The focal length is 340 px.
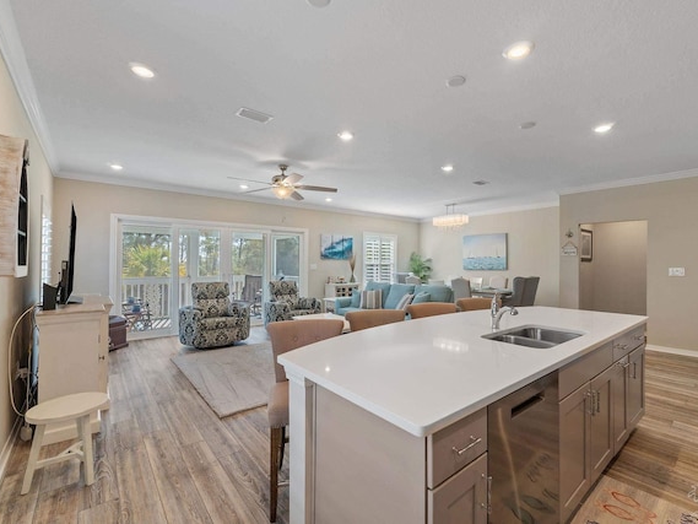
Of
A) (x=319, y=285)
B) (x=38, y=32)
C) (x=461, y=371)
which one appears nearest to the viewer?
(x=461, y=371)

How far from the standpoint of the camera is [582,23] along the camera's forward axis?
1.82 m

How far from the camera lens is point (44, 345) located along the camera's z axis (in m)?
2.63

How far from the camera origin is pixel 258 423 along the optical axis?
2.84 m

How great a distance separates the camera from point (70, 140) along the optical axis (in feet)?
12.9

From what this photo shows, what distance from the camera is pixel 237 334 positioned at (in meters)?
5.45

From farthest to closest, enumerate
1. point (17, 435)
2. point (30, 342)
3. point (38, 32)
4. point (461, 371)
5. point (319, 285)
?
point (319, 285), point (30, 342), point (17, 435), point (38, 32), point (461, 371)

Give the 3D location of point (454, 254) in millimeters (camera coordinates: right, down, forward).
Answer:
(2860, -199, 9007)

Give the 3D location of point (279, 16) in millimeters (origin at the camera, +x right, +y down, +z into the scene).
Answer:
(-376, -1335, 1865)

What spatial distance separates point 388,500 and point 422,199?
21.0 feet

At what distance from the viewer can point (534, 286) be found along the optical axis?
6.38 m

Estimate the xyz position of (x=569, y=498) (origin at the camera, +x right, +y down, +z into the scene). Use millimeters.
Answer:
(1094, 1170, 1625)

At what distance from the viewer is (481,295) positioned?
288 inches

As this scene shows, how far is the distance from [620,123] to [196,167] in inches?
198

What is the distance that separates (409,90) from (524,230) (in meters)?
6.15

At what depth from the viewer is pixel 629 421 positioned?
2323mm

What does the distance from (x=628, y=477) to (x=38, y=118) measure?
18.2 feet

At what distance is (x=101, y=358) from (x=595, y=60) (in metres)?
4.36

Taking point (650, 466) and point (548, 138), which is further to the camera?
point (548, 138)

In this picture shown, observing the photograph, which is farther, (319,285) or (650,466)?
(319,285)

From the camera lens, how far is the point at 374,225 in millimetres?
8961

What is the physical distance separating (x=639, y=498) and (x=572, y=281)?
4.68 m

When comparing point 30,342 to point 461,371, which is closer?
point 461,371
